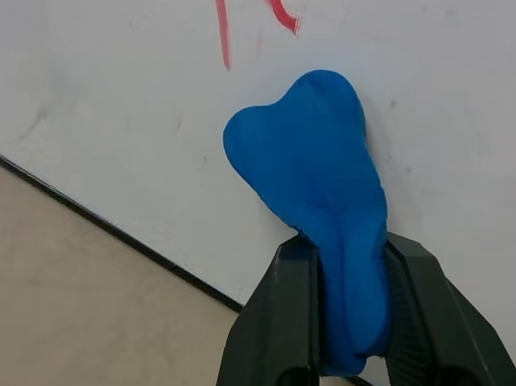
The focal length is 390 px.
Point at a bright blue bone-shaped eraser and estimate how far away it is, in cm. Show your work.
Location: (297, 148)
Edge pixels: (280, 99), (388, 337)
Span in the image = √((388 − 280)² + (337 − 99)²) = 261 px
True span ≈ 6.1 cm
Depth = focal length × true span ÷ span in the image = 390 × 6.1 ÷ 261 = 9.1 cm
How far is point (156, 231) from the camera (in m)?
0.14
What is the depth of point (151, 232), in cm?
13.7
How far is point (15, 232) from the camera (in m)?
0.14
